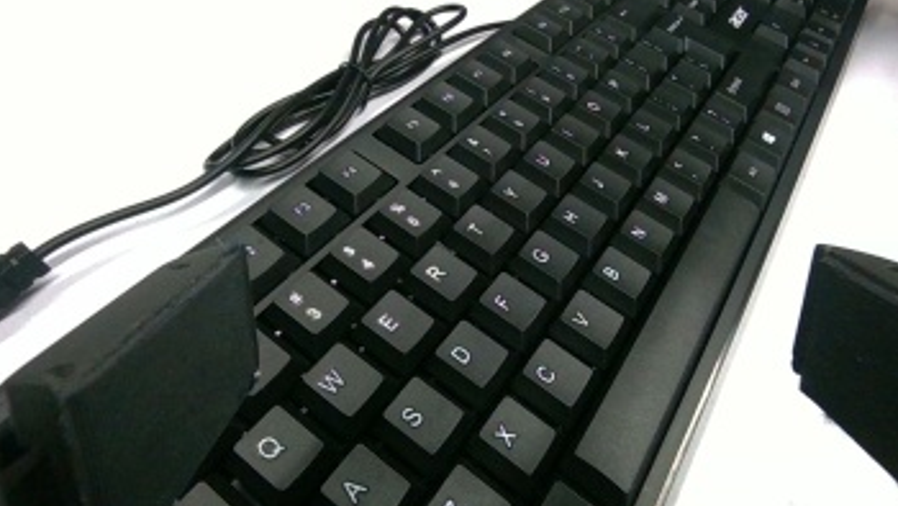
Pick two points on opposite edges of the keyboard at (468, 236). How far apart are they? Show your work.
Actual span ≈ 13.0 cm
Opposite edges: (303, 170), (727, 341)
Apparent span = √((727 - 303)² + (341 - 170)²) = 457 px
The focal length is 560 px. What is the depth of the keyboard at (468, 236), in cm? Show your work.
Distance from the camera = focal length × actual span / apparent span = 560 × 13.0 / 457 = 15.9 cm
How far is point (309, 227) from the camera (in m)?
0.148
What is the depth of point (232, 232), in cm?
14.6
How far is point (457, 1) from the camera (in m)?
0.273
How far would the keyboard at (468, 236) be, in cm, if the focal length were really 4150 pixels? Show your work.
Distance from the camera = focal length × actual span / apparent span = 4150 × 13.0 / 457 = 118.1 cm
